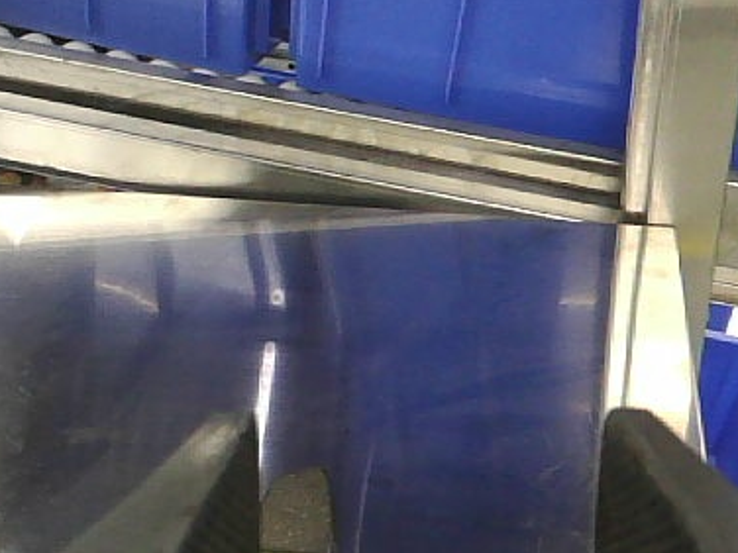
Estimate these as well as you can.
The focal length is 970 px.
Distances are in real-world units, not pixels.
Input: Any idea how far point (159, 338) is from point (576, 208)? A rough figure will do.
Output: 0.31 metres
Input: the depth at point (197, 122)? A rough figure will do.
Output: 0.74 metres
Input: Say how far point (530, 446) is from point (183, 491). A rough figure will do.
Output: 0.38 metres
Input: Judging from the image, how far is point (391, 155) from point (197, 122)? A rough figure will do.
Output: 0.15 metres
Input: Tell me the depth offset from point (544, 295) to point (576, 208). A rough figure will do.
Output: 0.11 metres
Input: Find the distance between point (391, 155) and the camera. A rough figure will do.
Output: 0.72 metres
